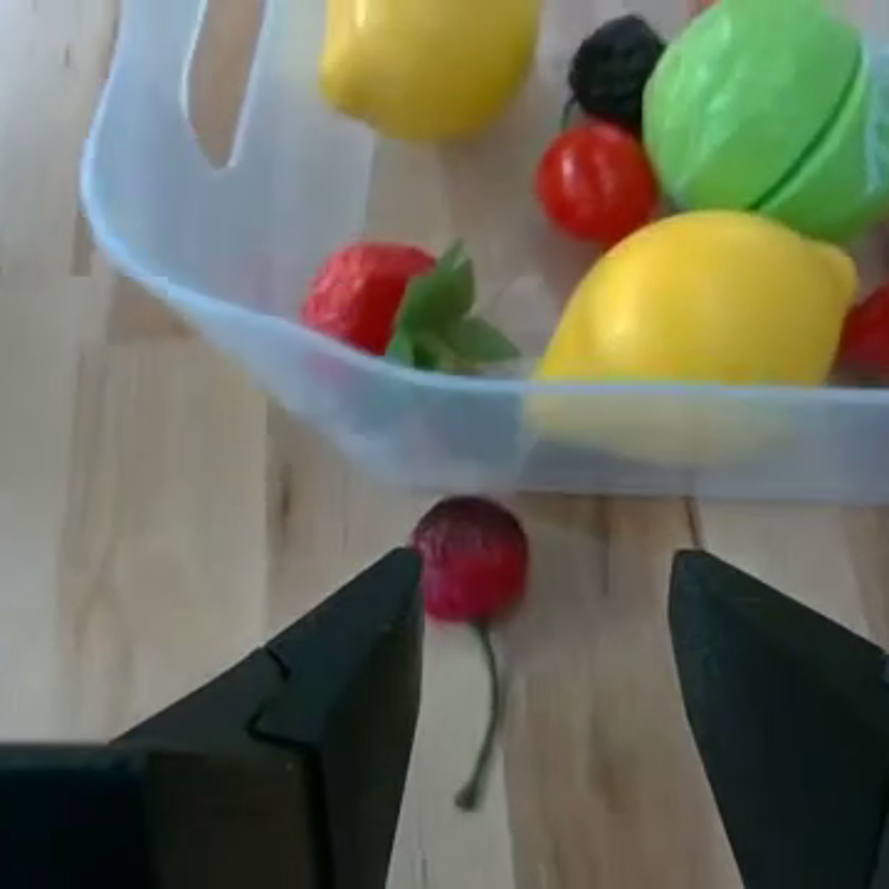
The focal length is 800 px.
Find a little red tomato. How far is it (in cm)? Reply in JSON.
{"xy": [596, 183], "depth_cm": 16.3}
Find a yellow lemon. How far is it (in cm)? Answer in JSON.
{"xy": [425, 60], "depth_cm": 16.4}
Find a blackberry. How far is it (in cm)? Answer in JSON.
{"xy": [618, 53], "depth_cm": 17.7}
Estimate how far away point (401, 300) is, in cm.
14.9
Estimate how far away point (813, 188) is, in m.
0.143
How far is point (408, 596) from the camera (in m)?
0.089
